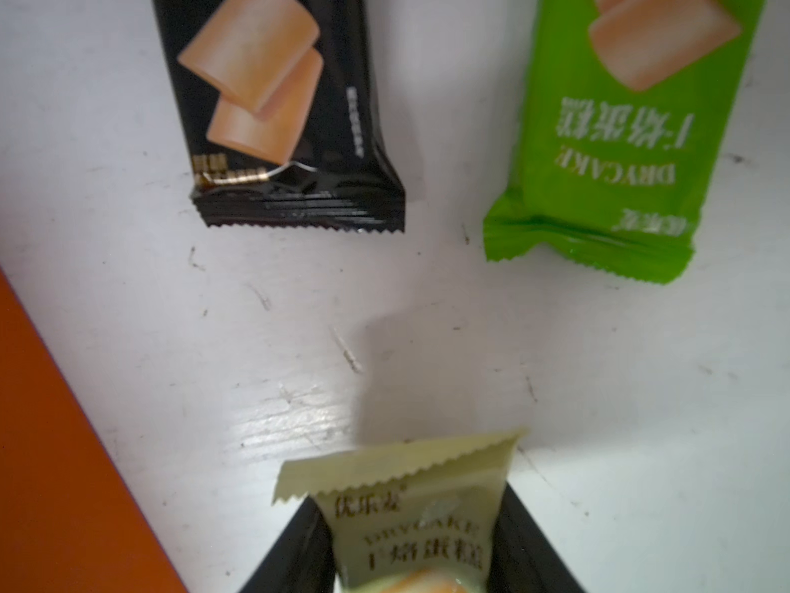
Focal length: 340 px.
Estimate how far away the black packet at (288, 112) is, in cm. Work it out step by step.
Actual span ≈ 4.4 cm
Edge pixels: (184, 133), (376, 96)
Span in pixels = √((376 - 184)² + (133 - 96)²) = 196 px
Distance = focal length · actual span / span in pixels = 340 · 4.4 / 196 = 7.6 cm
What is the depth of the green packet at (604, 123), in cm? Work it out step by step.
Actual span ≈ 4.3 cm
Edge pixels: (524, 103), (718, 153)
Span in pixels = √((718 - 524)² + (153 - 103)²) = 200 px
Distance = focal length · actual span / span in pixels = 340 · 4.3 / 200 = 7.3 cm
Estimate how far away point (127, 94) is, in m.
0.083
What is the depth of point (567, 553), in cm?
11.6
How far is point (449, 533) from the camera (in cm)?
7.0
